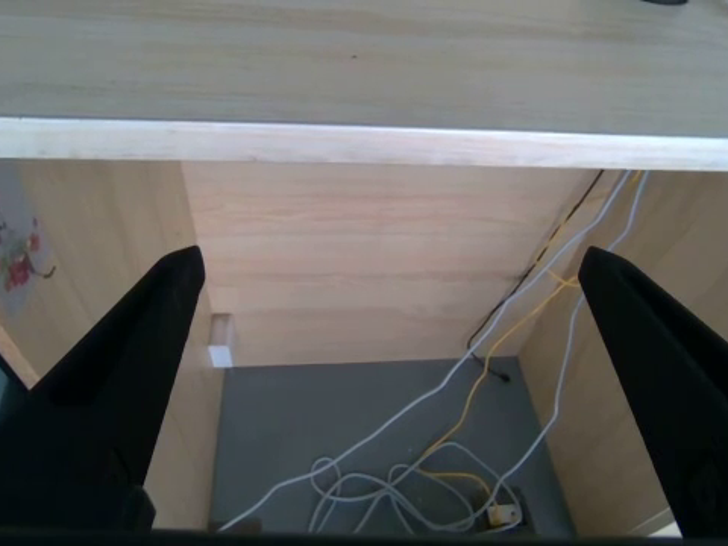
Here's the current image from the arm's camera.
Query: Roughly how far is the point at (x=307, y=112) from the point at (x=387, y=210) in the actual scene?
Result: 0.738 m.
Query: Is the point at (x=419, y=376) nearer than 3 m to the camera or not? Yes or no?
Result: Yes.
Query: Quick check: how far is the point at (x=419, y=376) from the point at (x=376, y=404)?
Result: 0.130 m.
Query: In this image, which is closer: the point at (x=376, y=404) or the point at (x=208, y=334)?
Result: The point at (x=208, y=334).
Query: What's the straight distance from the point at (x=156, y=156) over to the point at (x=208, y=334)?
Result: 0.897 m.
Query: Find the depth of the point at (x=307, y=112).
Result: 0.188 m.
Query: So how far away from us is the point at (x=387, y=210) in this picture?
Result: 0.921 m.
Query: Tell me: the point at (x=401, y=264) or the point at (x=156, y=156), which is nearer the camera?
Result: The point at (x=156, y=156).
